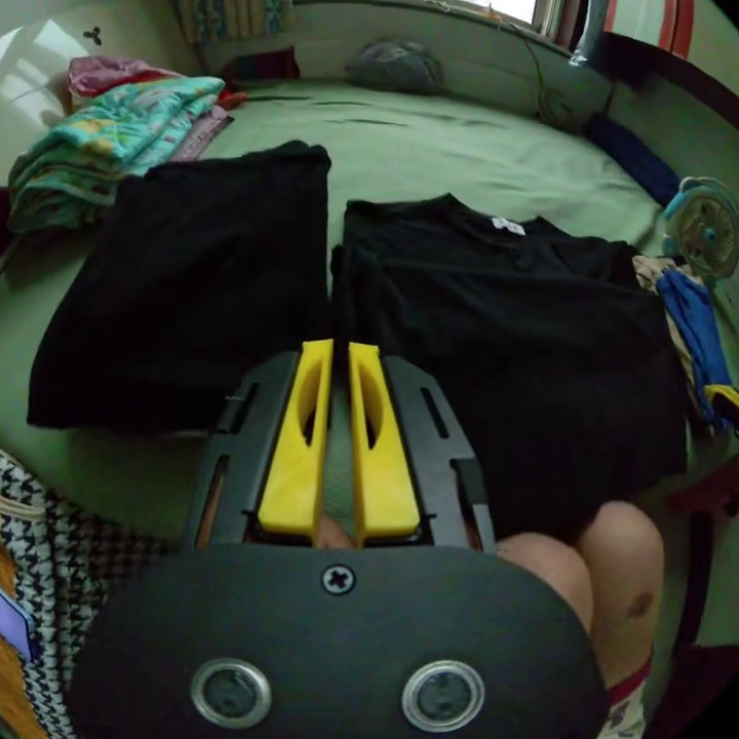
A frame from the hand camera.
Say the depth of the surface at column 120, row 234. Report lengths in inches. Approx. 9.5 in.
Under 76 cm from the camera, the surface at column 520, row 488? Yes.
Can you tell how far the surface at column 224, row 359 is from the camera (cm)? Approx. 28.2 cm.
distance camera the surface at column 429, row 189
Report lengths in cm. Approx. 58.6 cm.
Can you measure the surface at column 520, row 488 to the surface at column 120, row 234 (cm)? Approx. 60.8 cm.
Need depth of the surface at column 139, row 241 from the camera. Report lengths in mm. Approx. 250 mm.
